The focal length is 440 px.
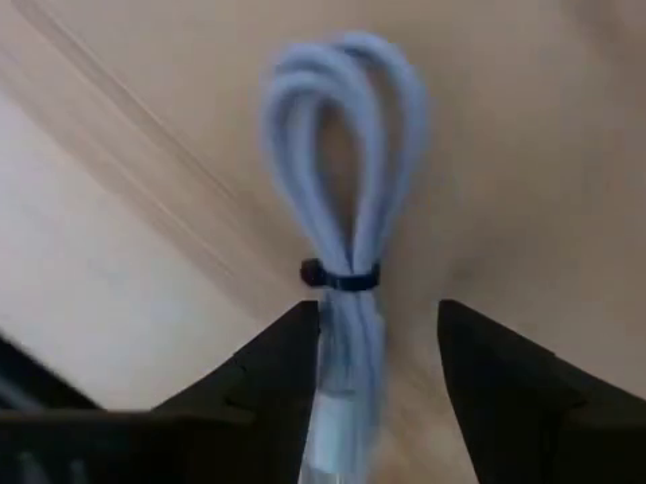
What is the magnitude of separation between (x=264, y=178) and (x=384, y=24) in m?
0.044

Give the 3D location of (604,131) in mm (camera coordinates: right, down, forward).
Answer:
(62, -24, 92)

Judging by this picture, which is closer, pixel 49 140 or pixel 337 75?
pixel 337 75

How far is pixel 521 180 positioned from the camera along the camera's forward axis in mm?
98

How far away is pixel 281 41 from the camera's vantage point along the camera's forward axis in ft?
0.311

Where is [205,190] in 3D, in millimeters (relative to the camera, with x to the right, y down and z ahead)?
(-29, -13, 111)

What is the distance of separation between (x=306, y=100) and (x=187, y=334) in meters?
0.076

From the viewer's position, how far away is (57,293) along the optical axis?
0.130 metres

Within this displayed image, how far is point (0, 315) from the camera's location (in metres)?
0.137

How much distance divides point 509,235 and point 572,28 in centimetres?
4.6

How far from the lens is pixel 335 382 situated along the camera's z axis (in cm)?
11.6

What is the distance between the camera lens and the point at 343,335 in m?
0.111

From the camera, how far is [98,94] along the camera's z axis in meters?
0.105

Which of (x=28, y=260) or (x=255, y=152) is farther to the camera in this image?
(x=28, y=260)

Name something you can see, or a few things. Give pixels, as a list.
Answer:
- pale grey cable (347,214)

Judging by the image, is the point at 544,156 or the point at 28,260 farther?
the point at 28,260

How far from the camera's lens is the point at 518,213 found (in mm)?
101

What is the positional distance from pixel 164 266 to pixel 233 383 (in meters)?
0.067
